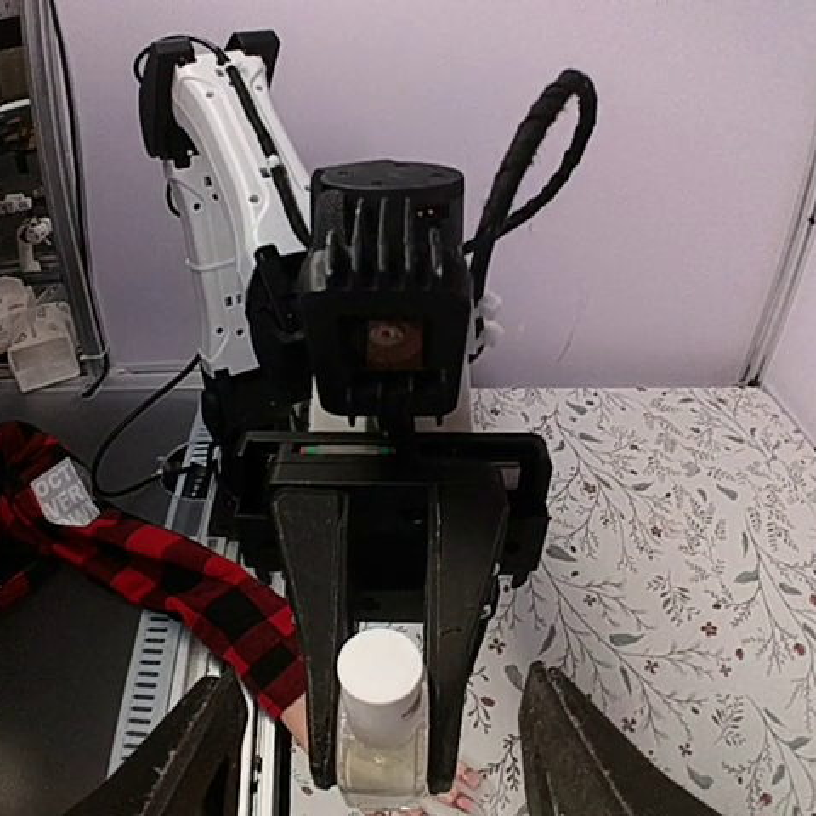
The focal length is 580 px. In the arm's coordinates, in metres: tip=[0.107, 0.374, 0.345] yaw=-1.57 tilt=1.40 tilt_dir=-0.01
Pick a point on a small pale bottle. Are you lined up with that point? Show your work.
Small pale bottle: pixel (381, 740)
Where the gripper would land if lowered vertically: (378, 700)
Offset right in the picture ≈ 0.001 m
Offset up in the picture ≈ 0.000 m
Picture right, in the arm's axes = (cos(yaw), sin(yaw)) = (cos(-1.57), sin(-1.57)) = (0.001, -1.000)
Picture up, in the arm's axes = (-sin(yaw), cos(yaw)) = (1.000, 0.001)
Move = offset right * picture right + offset up * picture up = 0.001 * (0.001, -1.000) + 0.000 * (1.000, 0.001) = (0.000, -0.001) m
Target = tip + move = (0.107, 0.374) + (0.000, -0.001) = (0.107, 0.373) m
Length of the move = sqrt(0.000^2 + (-0.001)^2) = 0.001 m
Lined up (within 0.02 m)? 0.001 < 0.02, so yes
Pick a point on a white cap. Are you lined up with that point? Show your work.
White cap: pixel (381, 672)
Where the gripper would land if lowered vertically: (378, 700)
Offset right in the picture ≈ 0.000 m
Offset up in the picture ≈ 0.004 m
Picture right, in the arm's axes = (cos(yaw), sin(yaw)) = (cos(-1.57), sin(-1.57)) = (0.001, -1.000)
Picture up, in the arm's axes = (-sin(yaw), cos(yaw)) = (1.000, 0.001)
Move = offset right * picture right + offset up * picture up = 0.000 * (0.001, -1.000) + 0.004 * (1.000, 0.001) = (0.004, 0.000) m
Target = tip + move = (0.107, 0.374) + (0.004, 0.000) = (0.111, 0.374) m
Length of the move = sqrt(0.004^2 + 0.000^2) = 0.004 m
Lined up (within 0.02 m)? 0.004 < 0.02, so yes
